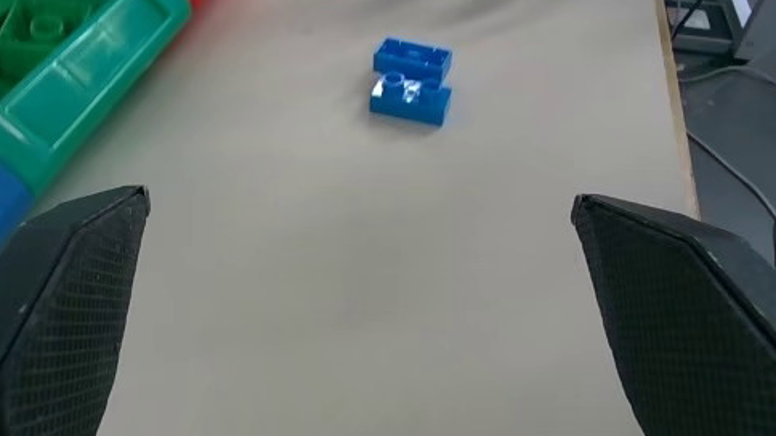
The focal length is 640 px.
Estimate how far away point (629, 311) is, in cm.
8.5
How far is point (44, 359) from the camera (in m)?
0.064
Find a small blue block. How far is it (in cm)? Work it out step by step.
Pixel: (419, 61)
Edge pixels: (376, 53), (448, 68)
Size in pixels = √((448 − 376)² + (68 − 53)²) = 74 px
Actual size ≈ 3.1 cm
Distance from the camera = focal length × actual size / size in pixels = 640 × 3.1 / 74 = 26.8 cm
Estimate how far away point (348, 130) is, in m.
0.265
